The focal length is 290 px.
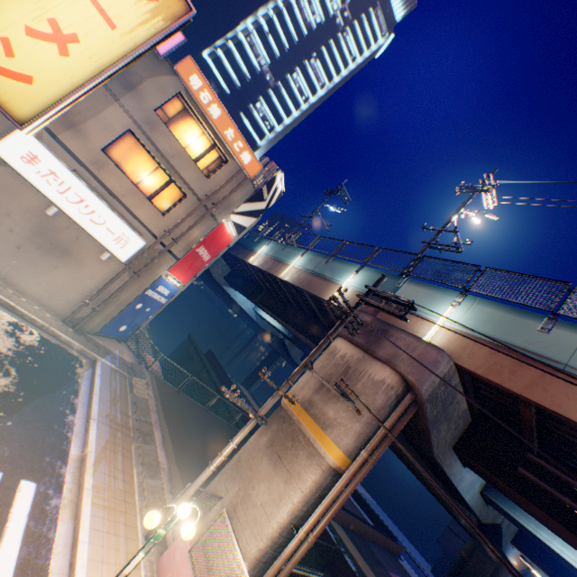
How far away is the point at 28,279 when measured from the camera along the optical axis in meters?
12.7

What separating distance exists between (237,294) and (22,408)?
25.4 meters

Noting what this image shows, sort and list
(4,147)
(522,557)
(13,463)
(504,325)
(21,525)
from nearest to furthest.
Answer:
(21,525) → (13,463) → (504,325) → (4,147) → (522,557)

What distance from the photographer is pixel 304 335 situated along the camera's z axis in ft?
60.5

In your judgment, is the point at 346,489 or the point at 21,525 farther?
the point at 346,489

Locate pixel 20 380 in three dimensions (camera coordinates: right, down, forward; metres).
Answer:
(-8.20, 2.83, 8.82)

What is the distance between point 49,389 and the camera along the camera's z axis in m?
9.48

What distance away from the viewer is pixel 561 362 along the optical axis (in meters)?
7.38

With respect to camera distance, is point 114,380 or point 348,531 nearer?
point 114,380

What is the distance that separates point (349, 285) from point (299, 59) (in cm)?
4549

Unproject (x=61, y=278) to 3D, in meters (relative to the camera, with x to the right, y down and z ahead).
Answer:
(-10.41, -0.48, 13.25)

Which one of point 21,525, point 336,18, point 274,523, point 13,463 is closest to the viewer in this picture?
point 21,525

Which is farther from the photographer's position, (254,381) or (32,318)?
(254,381)

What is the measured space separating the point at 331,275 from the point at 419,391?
26.2 feet

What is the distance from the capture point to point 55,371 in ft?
34.4

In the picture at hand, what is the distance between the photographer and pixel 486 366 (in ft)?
27.1

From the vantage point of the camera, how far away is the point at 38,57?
13.5 ft

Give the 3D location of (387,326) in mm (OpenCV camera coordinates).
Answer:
(3441, 1335, 10055)

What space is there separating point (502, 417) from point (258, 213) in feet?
53.0

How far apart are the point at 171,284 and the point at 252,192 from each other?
23.8 ft

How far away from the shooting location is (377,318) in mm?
10539

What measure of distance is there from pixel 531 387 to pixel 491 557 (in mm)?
27998

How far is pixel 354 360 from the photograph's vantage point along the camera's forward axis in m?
9.94
